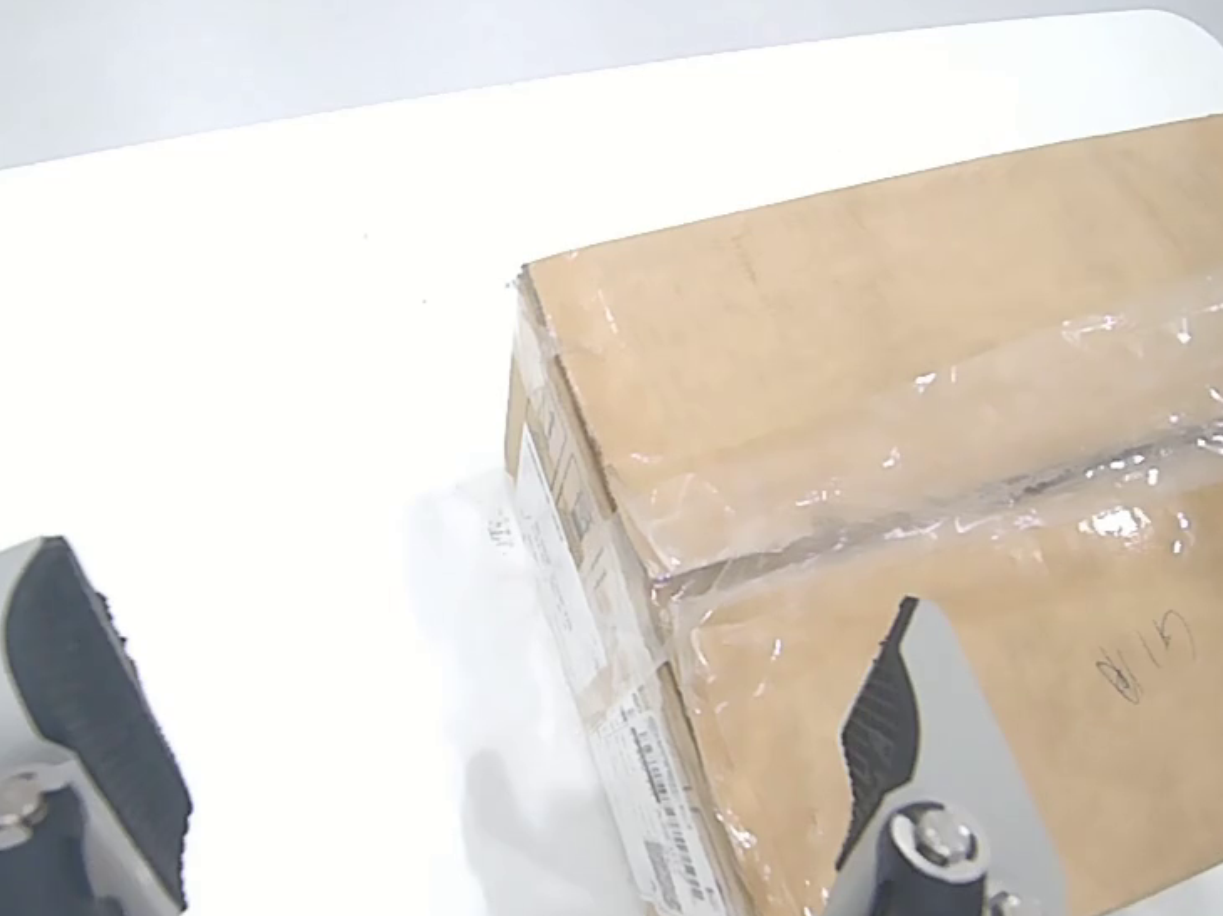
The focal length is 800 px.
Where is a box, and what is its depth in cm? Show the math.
Position in the image: (1099, 396)
Edges: (935, 171), (1132, 901)
Apparent size = sqrt((1132 - 935)^2 + (901 - 171)^2) = 756 px
Real size ≈ 24.5 cm
Depth = focal length * real size / apparent size = 800 * 24.5 / 756 = 25.9 cm
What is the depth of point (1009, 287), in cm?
26.7
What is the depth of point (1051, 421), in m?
0.252
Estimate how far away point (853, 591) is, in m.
0.235
